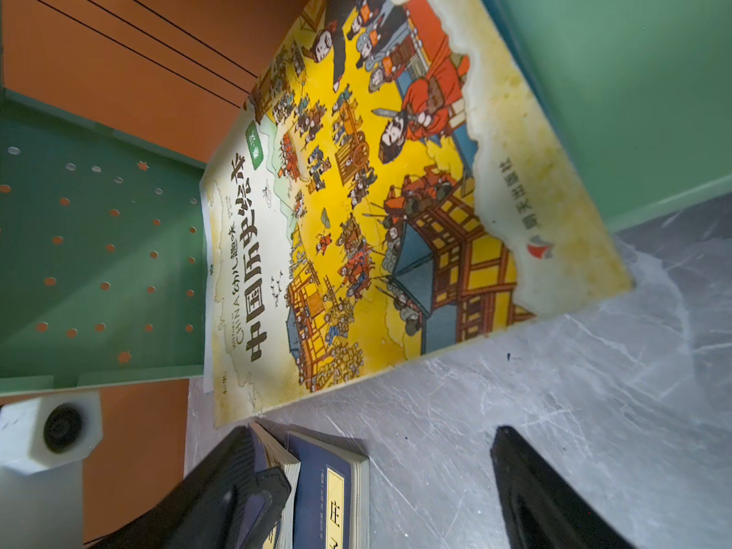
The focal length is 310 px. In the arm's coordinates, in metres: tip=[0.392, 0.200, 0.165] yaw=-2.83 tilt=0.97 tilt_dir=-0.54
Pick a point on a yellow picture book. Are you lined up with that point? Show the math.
Yellow picture book: at (404, 227)
Going straight down, the gripper lands at: (533, 389)
Gap right in the image: about 0.000 m
Gap up in the image: about 0.069 m
Image right, in the arm's axes = (cos(yaw), sin(yaw)) = (cos(-2.83), sin(-2.83)) = (-0.952, -0.307)
Image up, in the arm's axes = (-sin(yaw), cos(yaw)) = (0.307, -0.952)
Move = gap right * image right + gap up * image up = 0.000 * (-0.952, -0.307) + 0.069 * (0.307, -0.952) = (0.021, -0.066) m
Target = tip + move = (0.392, 0.200) + (0.021, -0.066) = (0.413, 0.134) m
Distance to move = sqrt(0.021^2 + (-0.066)^2) = 0.069 m
Lined up (within 0.02 m)? 0.069 >= 0.02, so no
